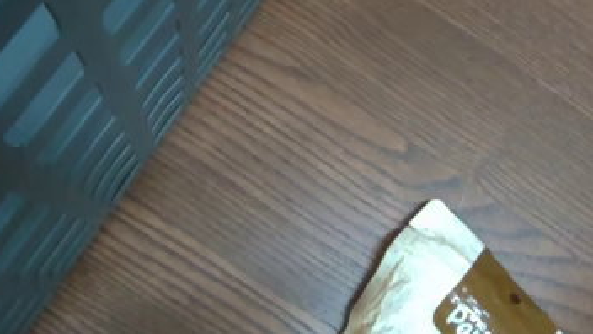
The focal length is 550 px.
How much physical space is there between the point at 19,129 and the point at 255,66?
21.8cm

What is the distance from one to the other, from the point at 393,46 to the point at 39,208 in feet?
0.801

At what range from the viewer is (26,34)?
118 mm

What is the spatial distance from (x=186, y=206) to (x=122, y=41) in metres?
0.173

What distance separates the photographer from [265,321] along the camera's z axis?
311 mm

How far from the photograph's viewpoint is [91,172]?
21.0cm

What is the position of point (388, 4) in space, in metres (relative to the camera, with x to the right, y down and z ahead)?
(0.061, -0.106, 0.364)

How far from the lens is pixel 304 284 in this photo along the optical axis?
0.318 metres

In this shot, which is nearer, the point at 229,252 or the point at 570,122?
the point at 229,252

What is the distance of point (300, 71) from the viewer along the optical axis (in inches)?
13.70

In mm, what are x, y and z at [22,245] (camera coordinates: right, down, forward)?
(-90, 26, 190)

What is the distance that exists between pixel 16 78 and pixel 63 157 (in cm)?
5.5

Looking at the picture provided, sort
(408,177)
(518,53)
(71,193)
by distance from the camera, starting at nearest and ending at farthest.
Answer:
(71,193) < (408,177) < (518,53)

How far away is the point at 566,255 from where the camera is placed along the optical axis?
33.5 cm

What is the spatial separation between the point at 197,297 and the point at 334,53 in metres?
0.171

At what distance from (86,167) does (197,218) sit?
0.127m

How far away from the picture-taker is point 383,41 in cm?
35.8

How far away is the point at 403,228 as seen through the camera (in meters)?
0.330

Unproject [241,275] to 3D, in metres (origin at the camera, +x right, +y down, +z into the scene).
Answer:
(-0.031, 0.063, 0.317)

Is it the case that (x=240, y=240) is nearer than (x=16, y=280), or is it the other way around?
(x=16, y=280)

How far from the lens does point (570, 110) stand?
1.176ft

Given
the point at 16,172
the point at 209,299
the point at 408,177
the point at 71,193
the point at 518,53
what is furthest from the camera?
the point at 518,53
